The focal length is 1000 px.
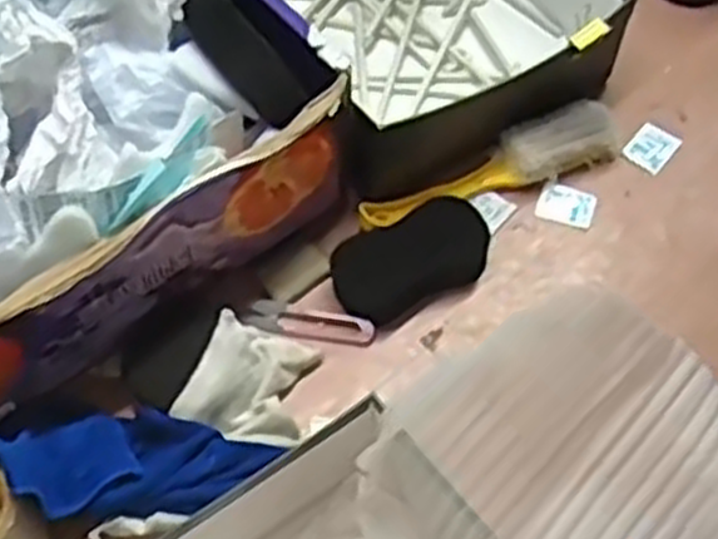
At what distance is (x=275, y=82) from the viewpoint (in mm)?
717

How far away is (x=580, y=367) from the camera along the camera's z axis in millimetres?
534

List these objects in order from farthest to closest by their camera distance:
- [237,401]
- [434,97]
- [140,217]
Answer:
[434,97], [237,401], [140,217]

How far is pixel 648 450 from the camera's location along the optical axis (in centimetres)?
53.9

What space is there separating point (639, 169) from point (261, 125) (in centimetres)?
32.9

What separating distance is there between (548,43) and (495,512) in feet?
1.494

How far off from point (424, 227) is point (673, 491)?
0.334 metres

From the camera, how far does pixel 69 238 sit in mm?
629

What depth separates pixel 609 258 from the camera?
2.659ft

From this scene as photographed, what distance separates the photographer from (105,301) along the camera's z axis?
0.686 meters

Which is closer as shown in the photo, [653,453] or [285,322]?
[653,453]

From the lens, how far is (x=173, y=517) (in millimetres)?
669

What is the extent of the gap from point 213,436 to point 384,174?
26.6cm

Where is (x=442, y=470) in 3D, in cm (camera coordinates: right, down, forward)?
(5.1, 12.2, 59.4)

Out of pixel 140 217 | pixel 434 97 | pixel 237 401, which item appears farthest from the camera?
pixel 434 97

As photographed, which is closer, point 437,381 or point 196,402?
point 437,381

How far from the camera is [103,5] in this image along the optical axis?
2.361 ft

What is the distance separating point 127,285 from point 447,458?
25.4 cm

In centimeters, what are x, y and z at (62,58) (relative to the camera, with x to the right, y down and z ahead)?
(-19.8, -13.8, 68.5)

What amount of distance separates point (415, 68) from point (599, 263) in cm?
23.6

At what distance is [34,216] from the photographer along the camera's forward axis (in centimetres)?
62.5

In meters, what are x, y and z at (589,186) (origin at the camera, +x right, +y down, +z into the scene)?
(0.189, -0.066, 0.834)

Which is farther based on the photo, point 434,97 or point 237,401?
point 434,97
